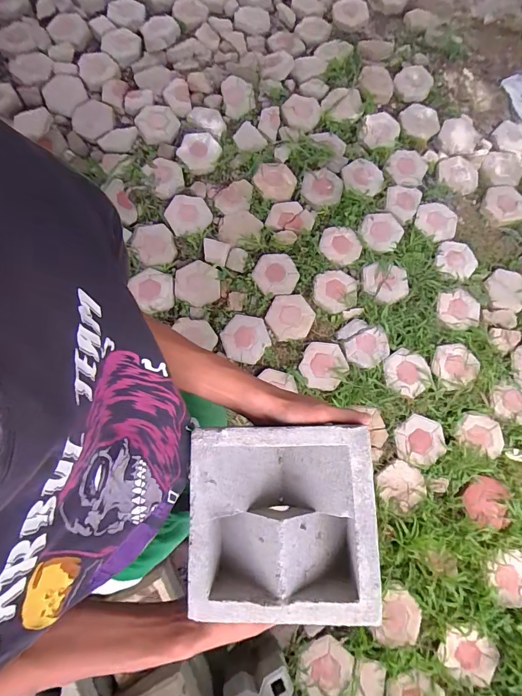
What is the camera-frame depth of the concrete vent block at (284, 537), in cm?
42.6
